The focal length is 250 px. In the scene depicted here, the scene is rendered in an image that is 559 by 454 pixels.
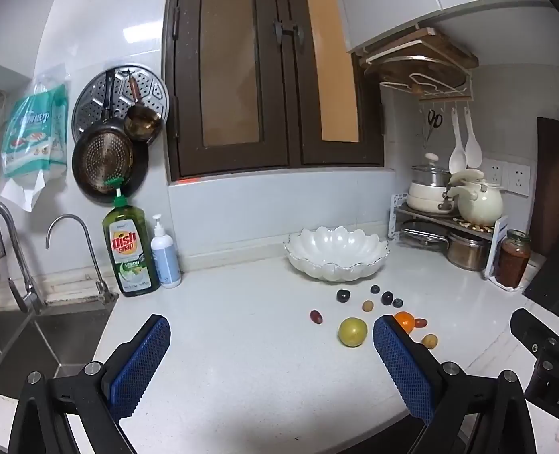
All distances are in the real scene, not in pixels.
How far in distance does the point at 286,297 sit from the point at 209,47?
767 millimetres

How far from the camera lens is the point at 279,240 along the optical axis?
2.462 feet

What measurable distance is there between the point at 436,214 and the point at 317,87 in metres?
0.566

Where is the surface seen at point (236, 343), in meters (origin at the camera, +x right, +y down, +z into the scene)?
(-0.074, 0.202, 0.390)

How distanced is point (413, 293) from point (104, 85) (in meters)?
0.949

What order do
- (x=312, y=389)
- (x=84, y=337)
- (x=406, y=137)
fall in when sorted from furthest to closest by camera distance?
(x=406, y=137) > (x=84, y=337) > (x=312, y=389)

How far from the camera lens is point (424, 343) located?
333 mm

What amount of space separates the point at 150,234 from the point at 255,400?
1.649ft

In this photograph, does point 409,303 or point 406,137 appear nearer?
point 409,303

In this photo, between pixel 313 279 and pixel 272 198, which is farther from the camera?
pixel 272 198

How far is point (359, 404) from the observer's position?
0.253 meters

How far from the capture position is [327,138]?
81.3cm

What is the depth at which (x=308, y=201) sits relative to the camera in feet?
2.497

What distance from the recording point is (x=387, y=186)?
33.52 inches

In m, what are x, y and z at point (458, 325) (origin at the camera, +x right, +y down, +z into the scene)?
(0.360, 0.187, 0.368)

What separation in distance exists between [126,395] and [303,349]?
356mm

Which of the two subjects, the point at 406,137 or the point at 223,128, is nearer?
the point at 223,128

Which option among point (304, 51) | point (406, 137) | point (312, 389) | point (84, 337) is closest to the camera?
point (312, 389)

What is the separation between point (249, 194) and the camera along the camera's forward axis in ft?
2.274

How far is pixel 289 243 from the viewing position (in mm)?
688

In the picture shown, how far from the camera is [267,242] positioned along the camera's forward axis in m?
0.739

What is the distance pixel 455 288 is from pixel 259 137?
70.9cm

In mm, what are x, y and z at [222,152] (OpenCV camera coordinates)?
(-169, -226, 703)
